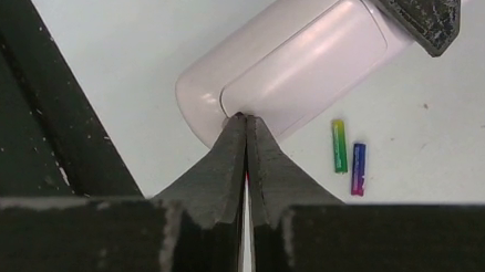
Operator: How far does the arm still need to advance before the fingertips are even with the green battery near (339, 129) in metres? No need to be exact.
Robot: Approximately 0.11 m
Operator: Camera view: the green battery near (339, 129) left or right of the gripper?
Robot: Right
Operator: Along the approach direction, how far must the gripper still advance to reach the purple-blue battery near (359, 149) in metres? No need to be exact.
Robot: Approximately 0.10 m
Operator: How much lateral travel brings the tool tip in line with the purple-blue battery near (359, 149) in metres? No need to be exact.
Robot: Right: 0.09 m
